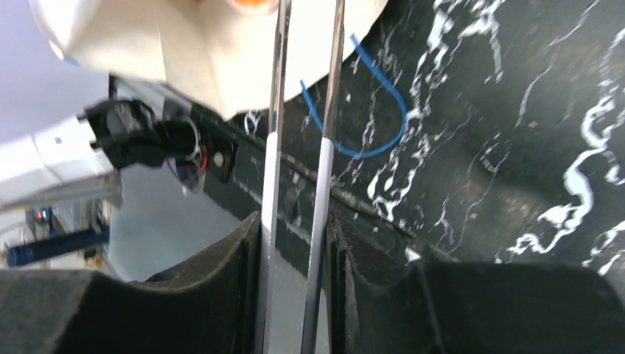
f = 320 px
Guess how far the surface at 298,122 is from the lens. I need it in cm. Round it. 39
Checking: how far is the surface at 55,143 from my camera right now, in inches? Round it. 15
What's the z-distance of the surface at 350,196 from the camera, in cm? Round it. 36
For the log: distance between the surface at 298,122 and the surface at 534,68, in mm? 237
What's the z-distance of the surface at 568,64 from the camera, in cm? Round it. 23
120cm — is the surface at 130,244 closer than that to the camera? yes
